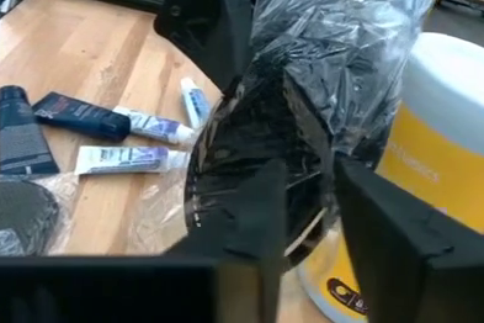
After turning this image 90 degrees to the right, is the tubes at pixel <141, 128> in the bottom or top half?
top
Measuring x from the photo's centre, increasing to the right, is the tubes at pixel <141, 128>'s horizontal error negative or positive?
negative
